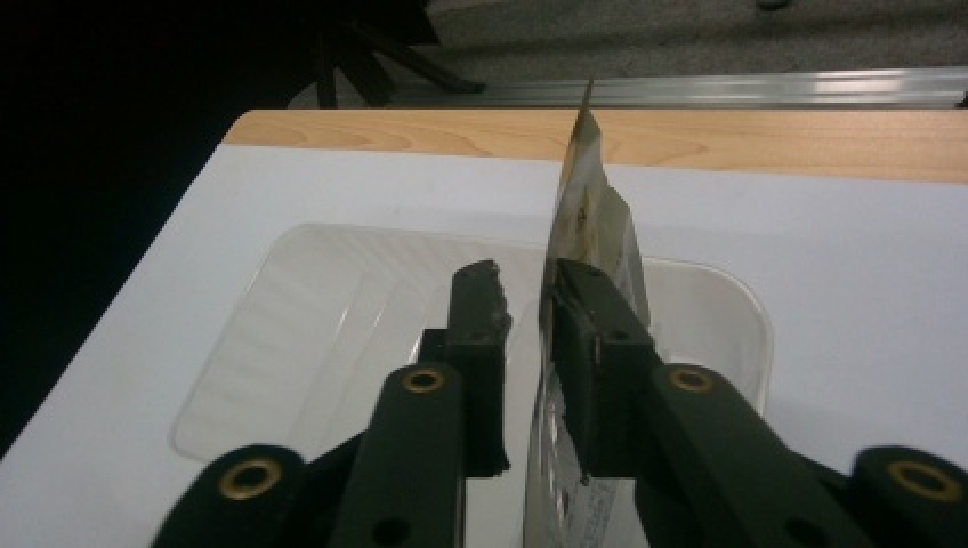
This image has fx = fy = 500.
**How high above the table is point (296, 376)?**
About 4.6 cm.

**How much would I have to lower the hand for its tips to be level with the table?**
About 15.4 cm.

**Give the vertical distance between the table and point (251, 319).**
About 8.2 cm.

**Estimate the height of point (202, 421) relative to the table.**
About 8.1 cm.

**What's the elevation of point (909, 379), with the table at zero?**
About 0.0 cm.

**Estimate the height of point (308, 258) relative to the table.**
About 7.5 cm.

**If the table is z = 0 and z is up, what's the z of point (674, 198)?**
About 0.0 cm.

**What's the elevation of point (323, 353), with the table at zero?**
About 3.9 cm.

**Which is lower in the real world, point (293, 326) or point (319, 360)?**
Point (319, 360).

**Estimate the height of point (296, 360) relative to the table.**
About 4.9 cm.

